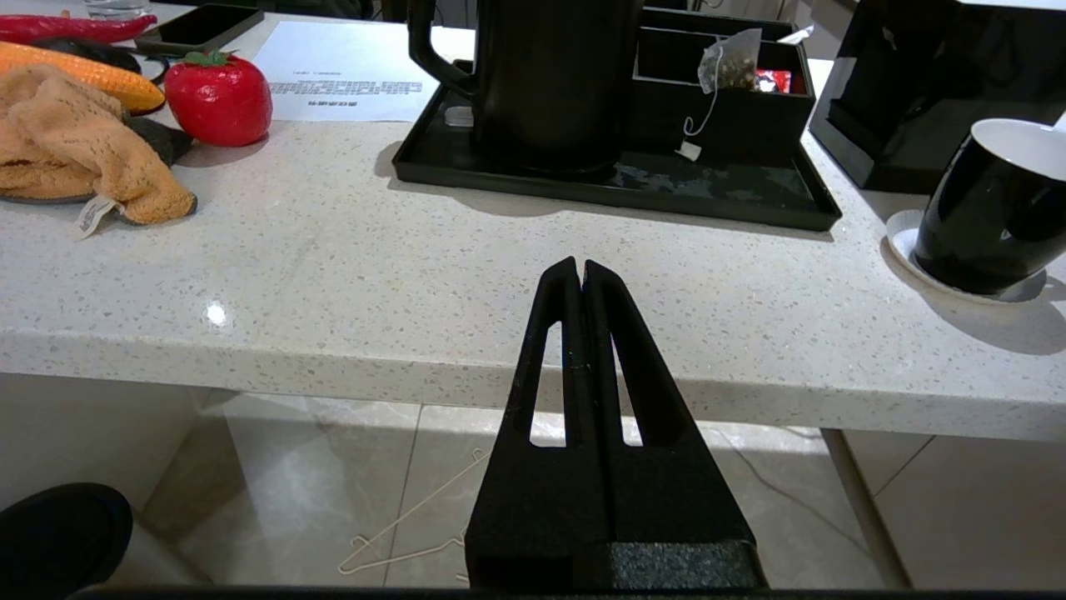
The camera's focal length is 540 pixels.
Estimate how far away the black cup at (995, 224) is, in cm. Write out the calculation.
Actual size: about 12.0 cm
Edges: (979, 293), (1021, 120)
Size in the image = sqrt((1021 - 979)^2 + (293 - 120)^2) = 178 px
Depth = focal length * actual size / size in the image = 540 * 12.0 / 178 = 36.4 cm
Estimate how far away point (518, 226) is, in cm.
39.7
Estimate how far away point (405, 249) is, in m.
0.364
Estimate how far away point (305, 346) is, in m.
0.295
